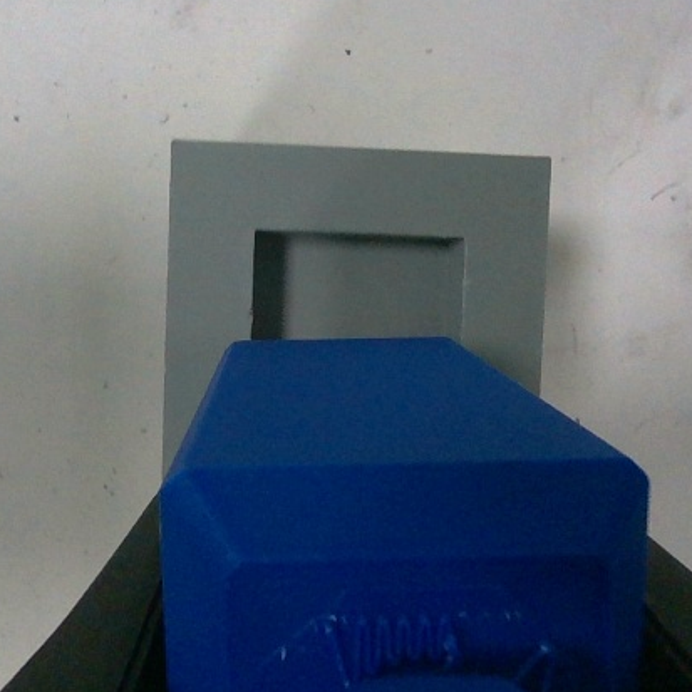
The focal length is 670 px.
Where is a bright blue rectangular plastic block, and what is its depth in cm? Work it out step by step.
Pixel: (394, 530)
Edges: (161, 521), (645, 521)
Apparent size = 645 - 161 = 484 px
Real size: about 4.6 cm
Depth = focal length * real size / apparent size = 670 * 4.6 / 484 = 6.4 cm
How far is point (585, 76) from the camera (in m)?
0.23
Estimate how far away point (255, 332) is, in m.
0.16
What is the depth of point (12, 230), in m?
0.23
